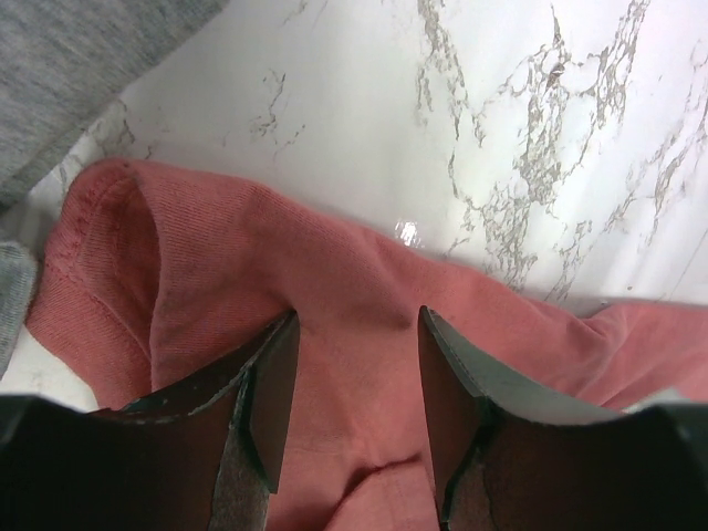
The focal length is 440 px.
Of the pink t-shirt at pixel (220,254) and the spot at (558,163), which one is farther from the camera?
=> The spot at (558,163)
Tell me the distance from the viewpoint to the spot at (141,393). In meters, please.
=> 0.128 m
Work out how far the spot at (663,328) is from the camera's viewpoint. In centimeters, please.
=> 27.1 cm
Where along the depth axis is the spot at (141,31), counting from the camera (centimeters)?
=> 7.9 cm
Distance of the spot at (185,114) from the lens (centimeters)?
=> 11.6 cm
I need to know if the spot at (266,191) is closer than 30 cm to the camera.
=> Yes
